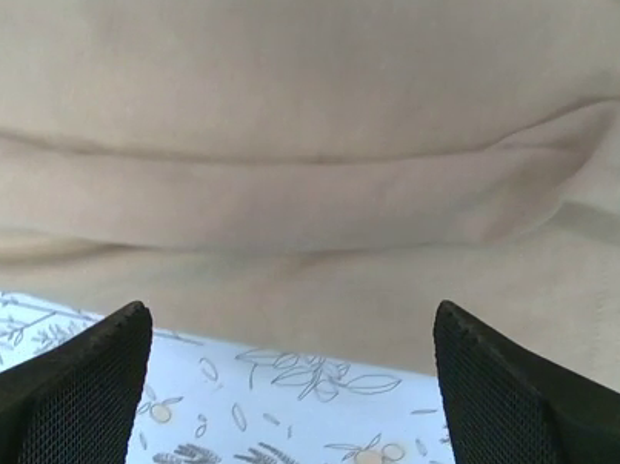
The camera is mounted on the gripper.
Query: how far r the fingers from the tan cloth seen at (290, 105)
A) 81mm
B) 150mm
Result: A
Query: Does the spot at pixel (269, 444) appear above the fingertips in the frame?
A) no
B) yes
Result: A
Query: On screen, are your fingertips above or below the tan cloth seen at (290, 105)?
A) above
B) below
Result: B
